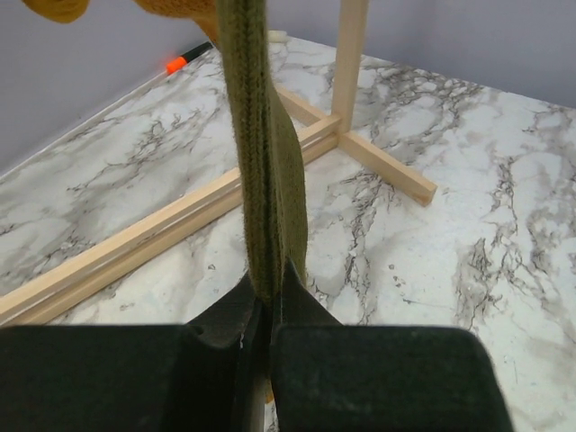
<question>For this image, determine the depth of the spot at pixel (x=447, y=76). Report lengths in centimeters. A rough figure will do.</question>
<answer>54 centimeters</answer>
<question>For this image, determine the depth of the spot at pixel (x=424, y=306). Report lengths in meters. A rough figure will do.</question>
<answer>0.30 meters</answer>
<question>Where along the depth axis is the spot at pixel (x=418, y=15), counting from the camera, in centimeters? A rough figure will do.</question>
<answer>54 centimeters</answer>
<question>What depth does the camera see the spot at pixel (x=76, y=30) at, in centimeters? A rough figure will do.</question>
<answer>44 centimeters</answer>
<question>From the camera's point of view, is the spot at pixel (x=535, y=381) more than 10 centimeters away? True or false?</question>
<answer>true</answer>
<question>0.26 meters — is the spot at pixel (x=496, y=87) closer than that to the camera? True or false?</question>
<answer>false</answer>
